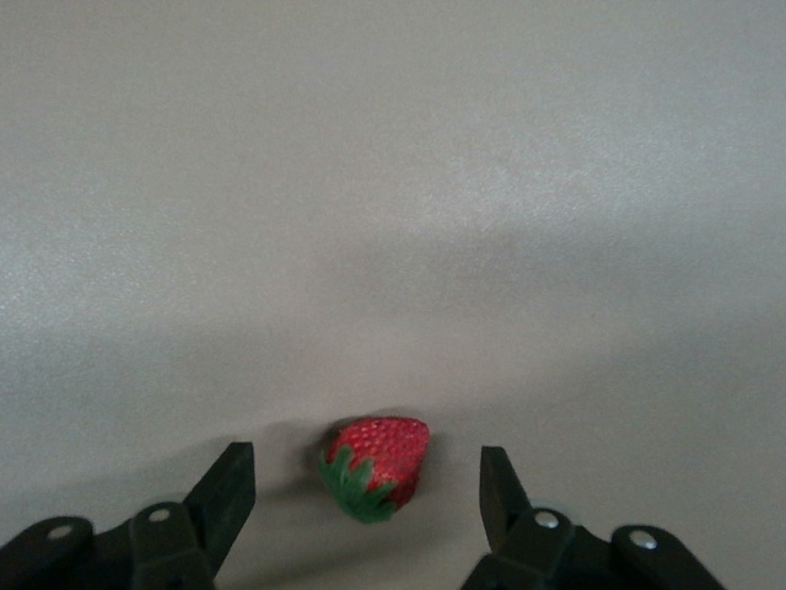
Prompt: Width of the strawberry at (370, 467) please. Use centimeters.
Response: 3.2 cm

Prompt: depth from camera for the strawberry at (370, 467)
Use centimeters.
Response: 14.8 cm

